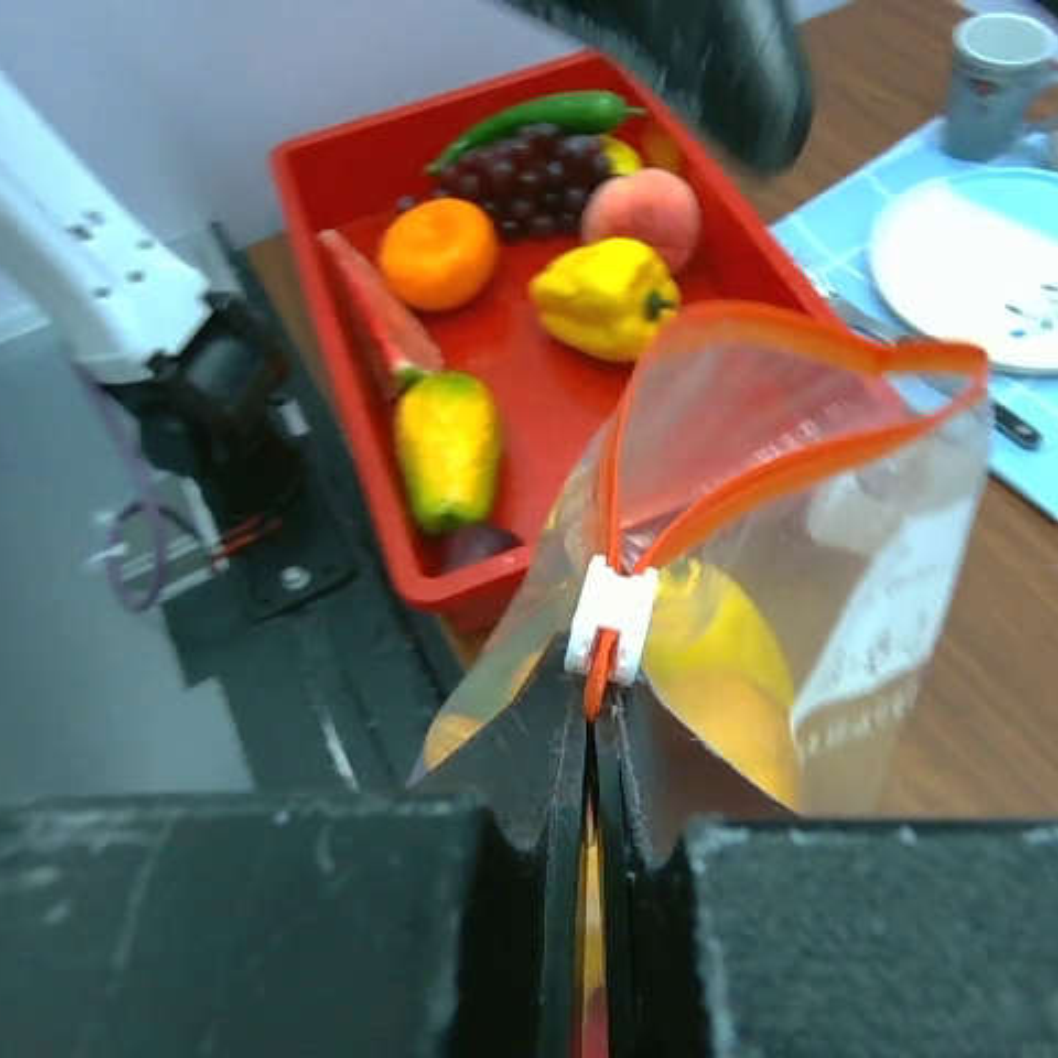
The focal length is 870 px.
> With the gripper opened to 10cm, will the orange at <437, 258> fit between the fingers?
yep
> How far apart are the red tray at <344, 175> and the orange at <437, 258> in real space, point to point? Give it in cm. Round it.
15cm
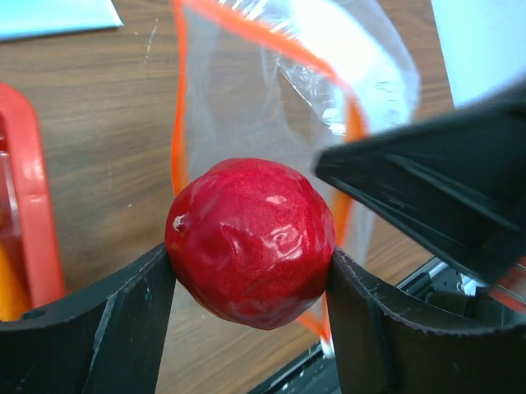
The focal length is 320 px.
> With the gripper opened to 10cm, will the red fruit at <249, 237> fit between the fingers?
yep
